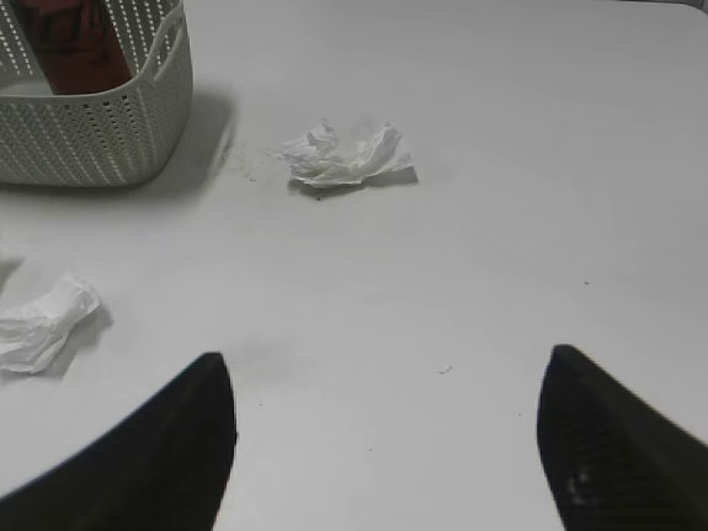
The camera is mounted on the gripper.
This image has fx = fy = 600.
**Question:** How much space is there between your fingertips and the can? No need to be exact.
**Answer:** Looks like 382 mm.

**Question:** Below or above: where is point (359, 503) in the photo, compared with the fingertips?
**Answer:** Point (359, 503) appears below the fingertips in the photo.

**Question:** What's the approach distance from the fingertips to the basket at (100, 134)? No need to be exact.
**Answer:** 298 mm in the pointing direction.

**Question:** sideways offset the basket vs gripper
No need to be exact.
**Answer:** About 181 mm to the left.

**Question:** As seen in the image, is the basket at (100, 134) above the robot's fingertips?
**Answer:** Yes.

